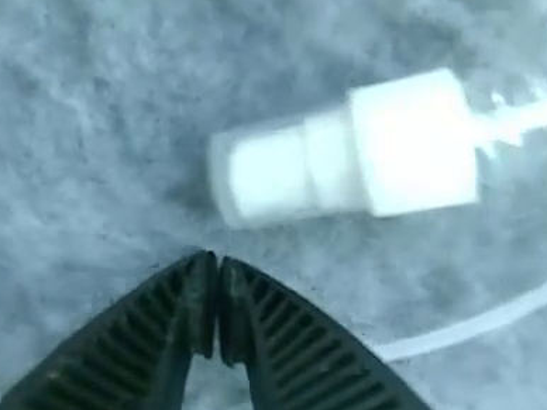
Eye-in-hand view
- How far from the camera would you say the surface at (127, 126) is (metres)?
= 0.116
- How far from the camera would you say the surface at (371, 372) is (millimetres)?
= 96
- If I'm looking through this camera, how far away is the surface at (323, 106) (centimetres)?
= 11.8
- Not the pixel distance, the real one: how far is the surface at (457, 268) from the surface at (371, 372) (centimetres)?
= 3.5
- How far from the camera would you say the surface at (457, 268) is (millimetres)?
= 121
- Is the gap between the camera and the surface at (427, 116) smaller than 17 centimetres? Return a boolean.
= True
